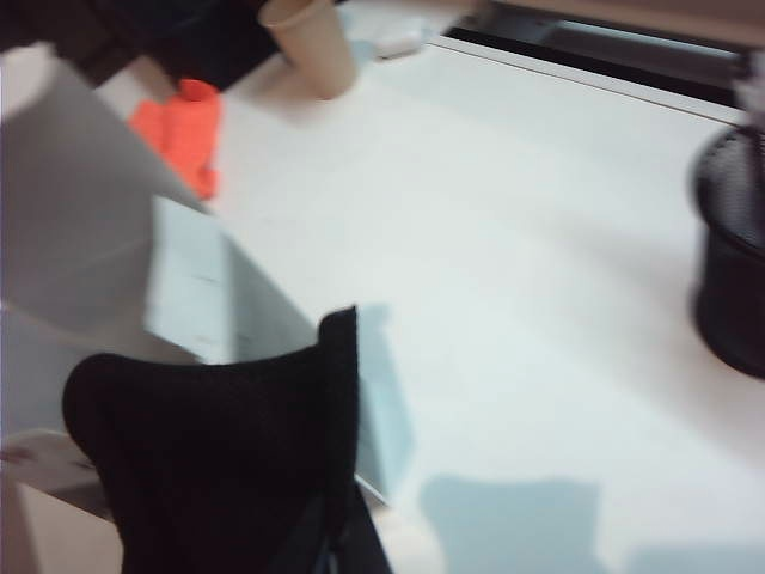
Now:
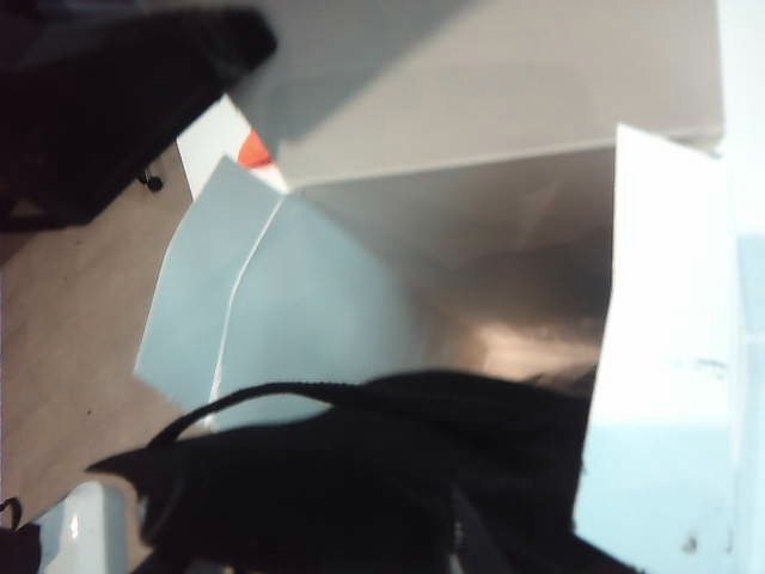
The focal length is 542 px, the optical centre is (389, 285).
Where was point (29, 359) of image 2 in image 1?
out of view
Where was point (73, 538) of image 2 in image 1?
out of view
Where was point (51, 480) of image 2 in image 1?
out of view
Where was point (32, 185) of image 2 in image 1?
out of view
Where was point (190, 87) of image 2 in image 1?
moved
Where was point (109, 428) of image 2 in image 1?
out of view
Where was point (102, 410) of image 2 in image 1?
out of view
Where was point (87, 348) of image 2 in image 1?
out of view
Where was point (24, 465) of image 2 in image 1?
out of view
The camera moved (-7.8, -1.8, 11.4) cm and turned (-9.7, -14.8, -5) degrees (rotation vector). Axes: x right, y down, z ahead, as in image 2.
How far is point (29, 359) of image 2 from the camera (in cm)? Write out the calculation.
Same point in image 1: out of view, so can't triangulate
Depth by eye ≈ 241.1 cm
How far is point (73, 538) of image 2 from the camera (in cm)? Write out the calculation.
Same point in image 1: out of view, so can't triangulate
Depth by eye ≈ 43.8 cm
